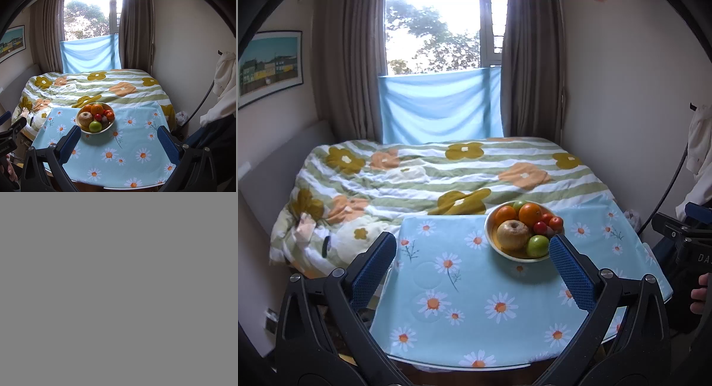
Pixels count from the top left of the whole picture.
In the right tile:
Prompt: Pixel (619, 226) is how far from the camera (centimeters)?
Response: 42.2 cm

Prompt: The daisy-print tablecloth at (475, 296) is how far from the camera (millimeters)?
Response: 313 mm

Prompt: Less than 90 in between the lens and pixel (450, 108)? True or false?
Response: true

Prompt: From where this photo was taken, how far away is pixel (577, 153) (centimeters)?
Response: 130.1 cm

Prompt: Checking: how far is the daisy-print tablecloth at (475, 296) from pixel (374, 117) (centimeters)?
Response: 160.0 cm

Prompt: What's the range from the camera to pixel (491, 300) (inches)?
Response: 12.0 in

